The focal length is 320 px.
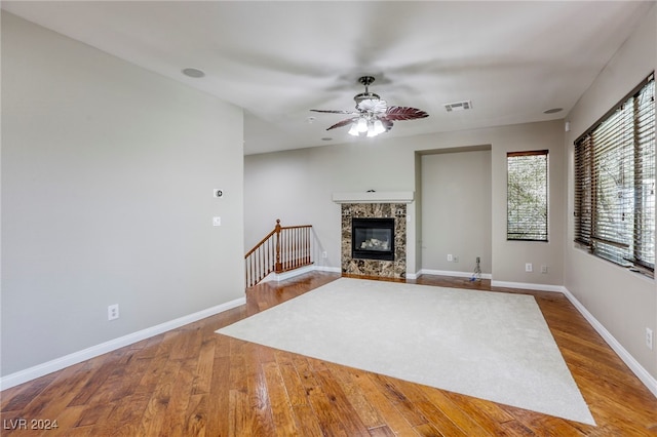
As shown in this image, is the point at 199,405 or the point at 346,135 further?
the point at 346,135

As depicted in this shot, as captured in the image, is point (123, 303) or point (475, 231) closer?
point (123, 303)

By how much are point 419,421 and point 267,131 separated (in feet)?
15.6

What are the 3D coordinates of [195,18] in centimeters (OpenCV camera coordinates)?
(-96, -144, 232)

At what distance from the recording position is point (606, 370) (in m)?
2.45

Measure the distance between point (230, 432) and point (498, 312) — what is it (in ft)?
10.8

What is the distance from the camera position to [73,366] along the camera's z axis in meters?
2.58

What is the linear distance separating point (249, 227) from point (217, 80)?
4.65 meters

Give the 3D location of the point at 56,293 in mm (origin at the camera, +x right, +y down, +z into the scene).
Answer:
(-2128, 591, 2523)

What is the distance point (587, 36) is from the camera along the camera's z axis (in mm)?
2533

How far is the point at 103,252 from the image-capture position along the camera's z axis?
9.26 ft

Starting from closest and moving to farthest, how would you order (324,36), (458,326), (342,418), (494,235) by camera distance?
1. (342,418)
2. (324,36)
3. (458,326)
4. (494,235)

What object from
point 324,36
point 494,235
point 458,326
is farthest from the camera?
point 494,235

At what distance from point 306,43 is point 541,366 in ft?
10.4

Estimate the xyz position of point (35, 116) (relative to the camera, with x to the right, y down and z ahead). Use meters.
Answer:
(-2.20, -0.77, 2.41)

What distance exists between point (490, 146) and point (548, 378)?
4009 millimetres

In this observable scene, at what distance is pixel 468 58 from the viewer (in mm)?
2918

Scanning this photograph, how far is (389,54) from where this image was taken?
281 cm

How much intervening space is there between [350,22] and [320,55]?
21.2 inches

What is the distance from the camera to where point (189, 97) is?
3578 mm

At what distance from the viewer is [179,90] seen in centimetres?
347

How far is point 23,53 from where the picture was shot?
92.6 inches

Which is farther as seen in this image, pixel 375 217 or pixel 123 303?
pixel 375 217
